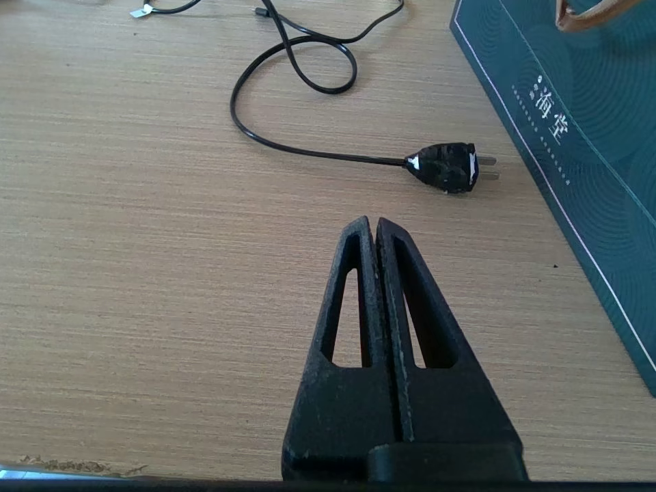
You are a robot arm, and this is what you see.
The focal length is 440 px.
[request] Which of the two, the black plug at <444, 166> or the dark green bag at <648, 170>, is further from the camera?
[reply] That would be the black plug.
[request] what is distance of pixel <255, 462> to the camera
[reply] Somewhere near 7.7 inches.
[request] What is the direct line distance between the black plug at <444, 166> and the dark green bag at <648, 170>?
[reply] 4.0 inches
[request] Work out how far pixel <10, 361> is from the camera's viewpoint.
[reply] 8.7 inches.
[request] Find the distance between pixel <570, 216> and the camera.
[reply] I'd say 10.1 inches.
